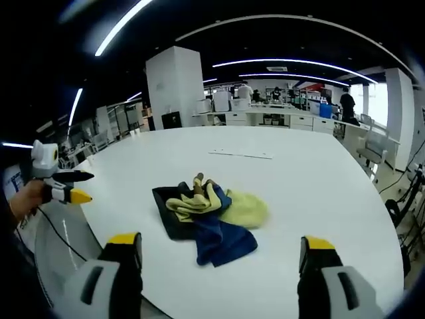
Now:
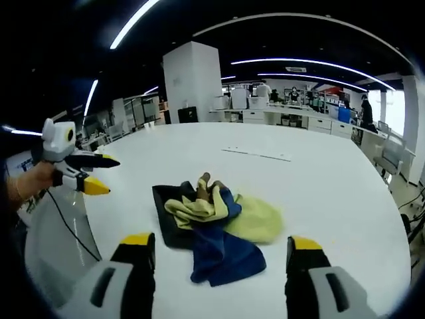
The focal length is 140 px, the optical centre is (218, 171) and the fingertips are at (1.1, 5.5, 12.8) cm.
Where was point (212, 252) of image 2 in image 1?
[212, 237]
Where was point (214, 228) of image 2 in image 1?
[210, 217]
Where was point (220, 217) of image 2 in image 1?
[215, 208]
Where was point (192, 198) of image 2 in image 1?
[190, 195]
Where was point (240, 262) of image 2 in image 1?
[235, 244]
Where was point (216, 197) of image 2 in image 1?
[210, 192]
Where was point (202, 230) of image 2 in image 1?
[201, 220]
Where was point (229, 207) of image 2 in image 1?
[221, 200]
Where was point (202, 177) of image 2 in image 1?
[196, 177]
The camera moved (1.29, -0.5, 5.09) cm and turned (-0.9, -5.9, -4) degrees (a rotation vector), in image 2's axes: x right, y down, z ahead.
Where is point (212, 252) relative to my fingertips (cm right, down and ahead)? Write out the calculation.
Match in image 1: (212, 237)
Lens distortion: too large to triangulate
Estimated depth ≈ 17.7 cm
Right of the camera ≈ -0.8 cm
Down from the camera ≈ 11.8 cm
Offset = (right, down, depth) − fingertips = (-0.8, 11.8, 17.7) − (1.1, 5.5, 12.8) = (-1.9, 6.3, 4.9) cm
Between the fingers? no
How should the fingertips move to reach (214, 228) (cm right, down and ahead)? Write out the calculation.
Match in image 1: (210, 217)
Lens distortion: small
Corrected for the turn = (210, 217) rotated by (0.9, 5.9, 4) degrees = (221, 214)
Disparity in y = 214 − 228 = -14 px
Pixels from centre = 214 − 171 = 43 px
Depth = (focal length × move down − pixels from centre × move ahead) / disparity = (140 × (-0.5) − 43 × 5.09) / (-14) = (-70 − 218.87) / (-14) = -288.87 / (-14) = 20.6 cm
Right of the camera ≈ -0.7 cm
Down from the camera ≈ 9.0 cm
Offset = (right, down, depth) − fingertips = (-0.7, 9.0, 20.6) − (1.1, 5.5, 12.8) = (-1.8, 3.5, 7.8) cm
Between the fingers? no
